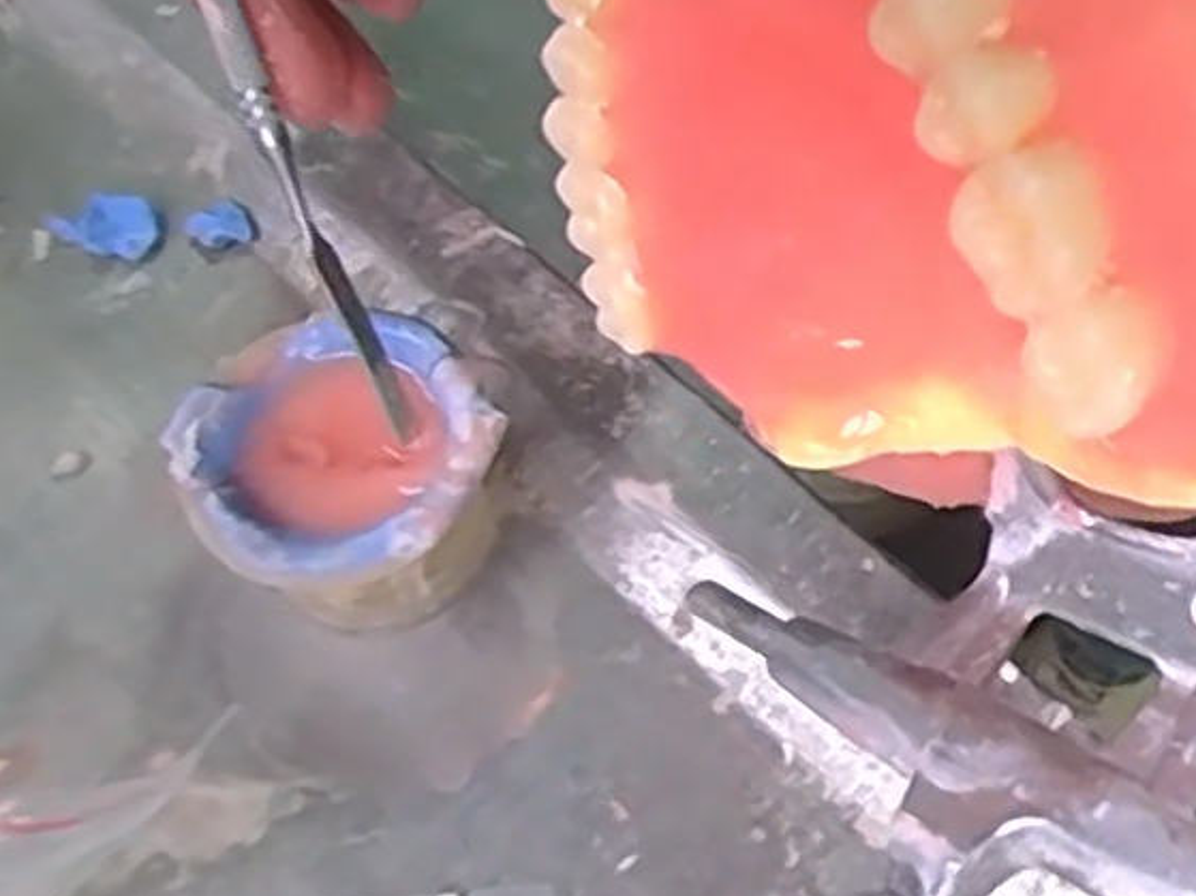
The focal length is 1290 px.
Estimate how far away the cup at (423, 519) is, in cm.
21.0
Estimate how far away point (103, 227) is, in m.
0.247
